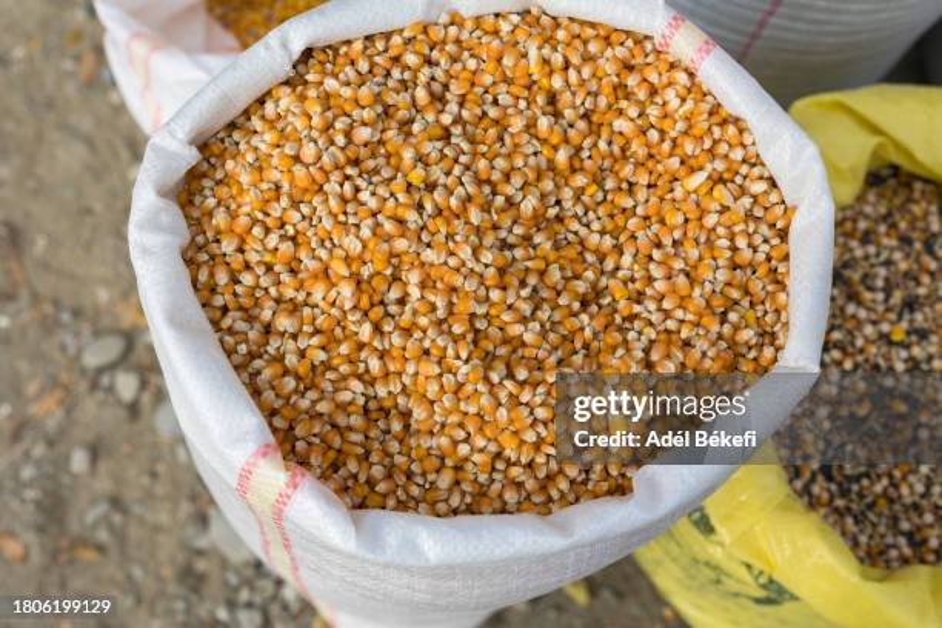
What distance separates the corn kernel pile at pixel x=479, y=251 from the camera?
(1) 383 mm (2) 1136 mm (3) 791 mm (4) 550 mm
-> (3)
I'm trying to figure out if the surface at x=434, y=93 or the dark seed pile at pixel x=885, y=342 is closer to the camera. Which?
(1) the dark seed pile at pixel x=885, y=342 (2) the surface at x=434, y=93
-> (2)
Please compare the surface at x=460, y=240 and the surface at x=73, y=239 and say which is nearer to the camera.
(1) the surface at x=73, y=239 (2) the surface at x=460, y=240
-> (2)
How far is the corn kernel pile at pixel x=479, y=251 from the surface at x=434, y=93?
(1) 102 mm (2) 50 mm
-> (1)
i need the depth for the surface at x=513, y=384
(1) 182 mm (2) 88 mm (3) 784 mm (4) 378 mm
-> (3)
